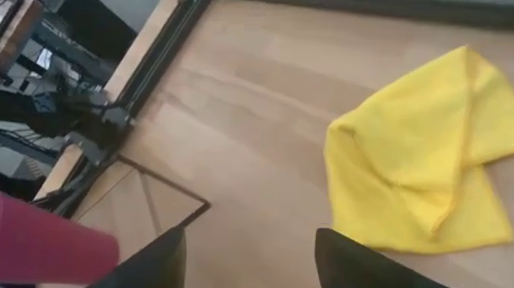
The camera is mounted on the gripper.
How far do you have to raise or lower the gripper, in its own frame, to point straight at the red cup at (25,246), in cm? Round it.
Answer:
Down by 9 cm.
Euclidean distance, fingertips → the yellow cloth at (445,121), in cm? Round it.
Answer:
34 cm.
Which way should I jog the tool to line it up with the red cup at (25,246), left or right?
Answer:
Left.
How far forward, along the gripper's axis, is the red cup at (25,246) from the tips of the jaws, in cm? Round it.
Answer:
16 cm.
